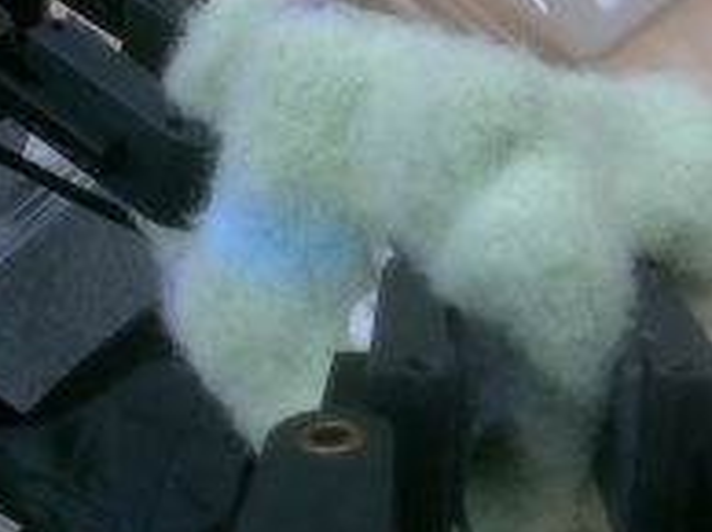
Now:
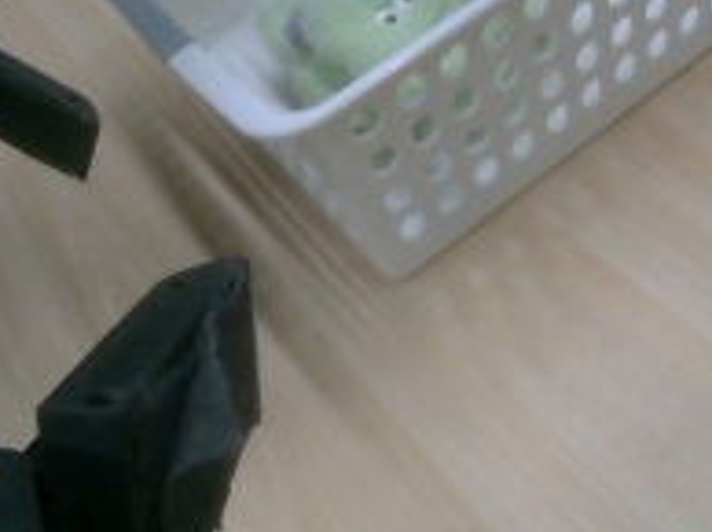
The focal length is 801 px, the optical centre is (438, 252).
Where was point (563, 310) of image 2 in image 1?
out of view
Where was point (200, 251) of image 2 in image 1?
hidden
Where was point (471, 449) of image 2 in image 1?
hidden
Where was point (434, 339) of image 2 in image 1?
hidden
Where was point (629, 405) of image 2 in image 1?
out of view
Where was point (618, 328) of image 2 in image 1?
out of view
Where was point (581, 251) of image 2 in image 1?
out of view
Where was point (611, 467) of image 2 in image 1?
out of view
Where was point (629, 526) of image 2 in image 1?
out of view
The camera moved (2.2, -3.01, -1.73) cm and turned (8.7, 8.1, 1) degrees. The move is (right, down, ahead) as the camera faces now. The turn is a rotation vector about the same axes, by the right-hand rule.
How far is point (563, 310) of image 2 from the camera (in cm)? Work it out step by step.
Same point in image 1: out of view, so can't triangulate
Depth ≈ 24.3 cm
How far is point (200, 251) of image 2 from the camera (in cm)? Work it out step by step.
Same point in image 1: hidden, so can't triangulate
Depth ≈ 30.6 cm
